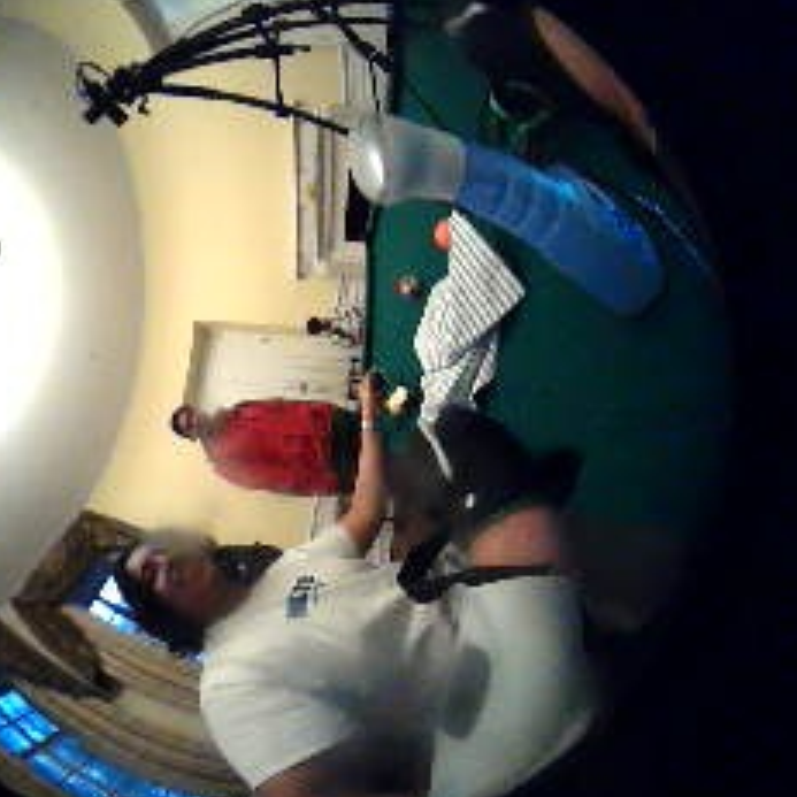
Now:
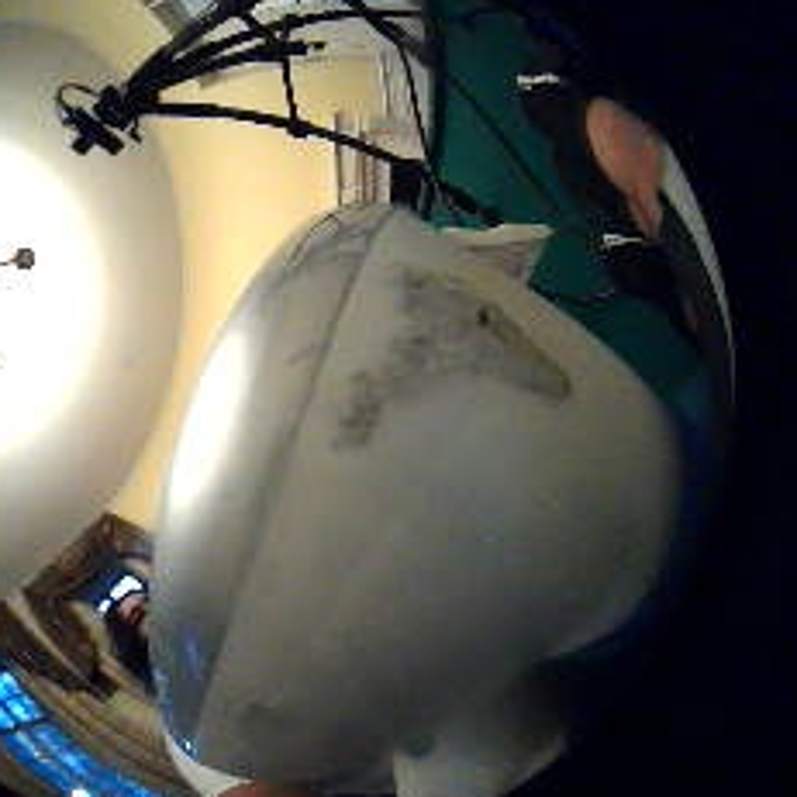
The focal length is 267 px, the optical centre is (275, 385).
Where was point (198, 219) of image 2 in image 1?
[158, 209]
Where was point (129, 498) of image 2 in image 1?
[106, 494]
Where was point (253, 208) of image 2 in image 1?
[213, 197]
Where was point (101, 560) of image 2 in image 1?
[85, 560]
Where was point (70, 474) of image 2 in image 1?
[44, 476]
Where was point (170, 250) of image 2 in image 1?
[131, 241]
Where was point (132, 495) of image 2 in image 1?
[109, 491]
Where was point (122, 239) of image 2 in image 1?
[83, 232]
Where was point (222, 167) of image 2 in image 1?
[182, 157]
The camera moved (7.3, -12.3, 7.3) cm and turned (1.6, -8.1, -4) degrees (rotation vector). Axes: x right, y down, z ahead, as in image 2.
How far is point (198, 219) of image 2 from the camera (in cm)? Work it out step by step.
Same point in image 1: (158, 209)
Lens distortion: too large to triangulate
Estimated depth ≈ 293.6 cm
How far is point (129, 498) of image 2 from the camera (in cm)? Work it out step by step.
Same point in image 1: (106, 494)
Lens distortion: too large to triangulate
Estimated depth ≈ 292.9 cm
